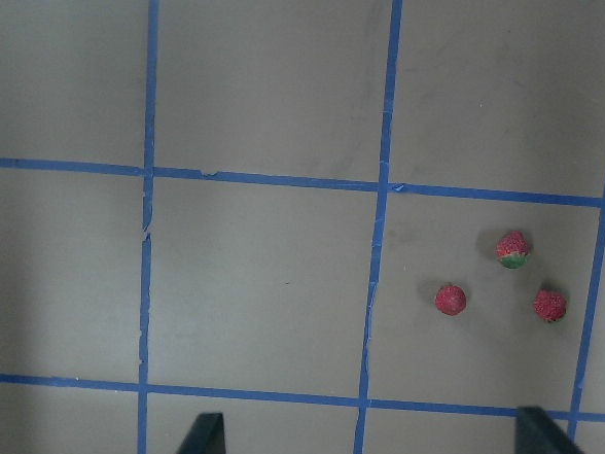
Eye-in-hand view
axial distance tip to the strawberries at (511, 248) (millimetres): 326
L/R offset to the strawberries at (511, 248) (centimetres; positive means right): 16.6
